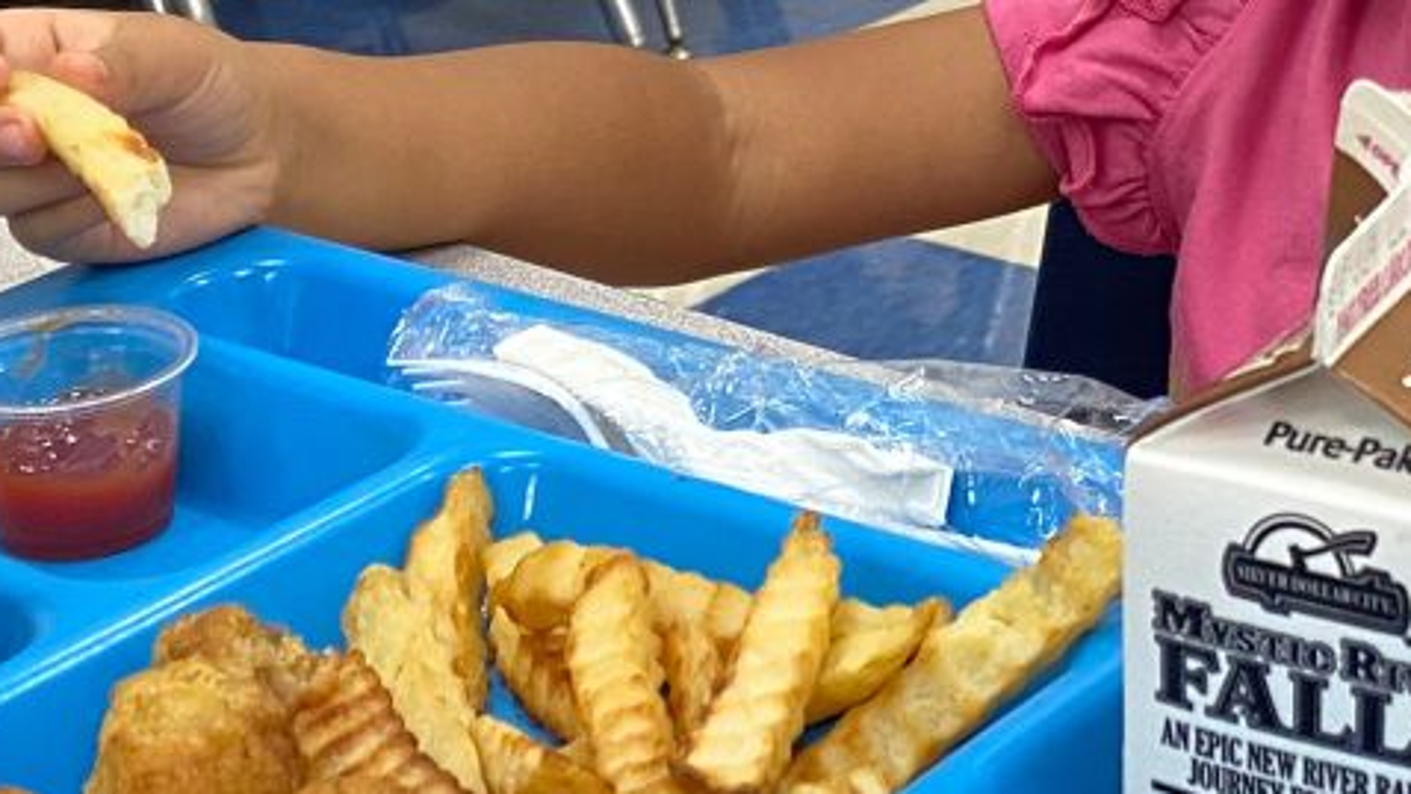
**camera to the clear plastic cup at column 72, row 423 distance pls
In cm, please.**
The camera is 98.0 cm from the clear plastic cup at column 72, row 423.

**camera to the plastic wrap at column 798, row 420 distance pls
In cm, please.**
The camera is 99.2 cm from the plastic wrap at column 798, row 420.

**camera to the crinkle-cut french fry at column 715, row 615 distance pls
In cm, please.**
The camera is 87.2 cm from the crinkle-cut french fry at column 715, row 615.

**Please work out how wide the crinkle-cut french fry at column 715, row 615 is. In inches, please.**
Probably around 0.5 in.

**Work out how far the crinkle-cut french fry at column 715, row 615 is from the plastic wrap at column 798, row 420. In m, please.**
Roughly 0.131 m in a straight line.

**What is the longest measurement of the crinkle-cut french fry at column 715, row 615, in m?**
I'd guess 0.083 m.

